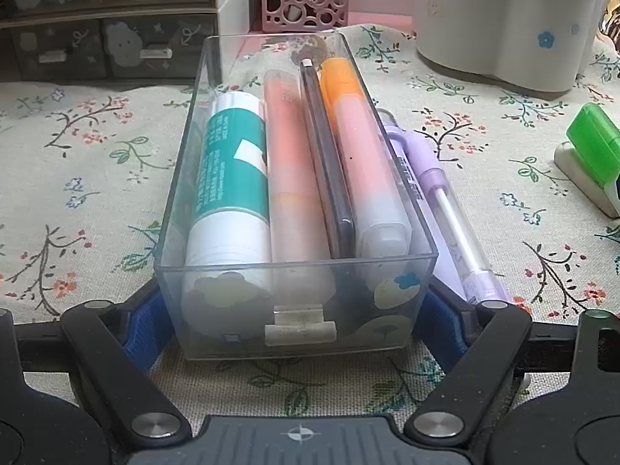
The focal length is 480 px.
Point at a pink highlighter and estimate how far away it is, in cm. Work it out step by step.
Position in the image: (295, 207)
Opposite edges: (269, 189), (317, 185)
Size in the image = √((317 − 269)² + (189 − 185)²) = 48 px
Actual size ≈ 1.6 cm
Depth = focal length × actual size ÷ size in the image = 480 × 1.6 ÷ 48 = 16.0 cm
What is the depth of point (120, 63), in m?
0.280
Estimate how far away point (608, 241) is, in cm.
18.0
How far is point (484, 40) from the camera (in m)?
0.283
